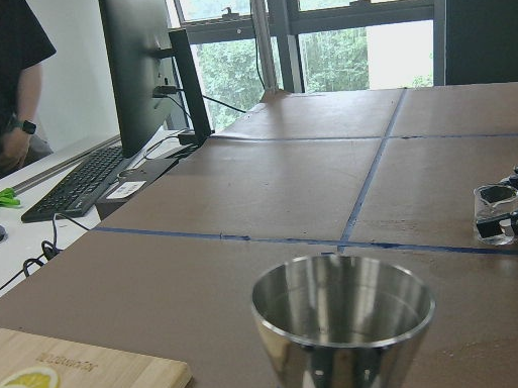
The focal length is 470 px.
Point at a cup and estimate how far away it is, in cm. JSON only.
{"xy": [496, 199], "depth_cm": 55.6}
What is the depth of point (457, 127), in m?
0.939
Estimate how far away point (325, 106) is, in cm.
121.0
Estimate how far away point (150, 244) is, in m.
0.663
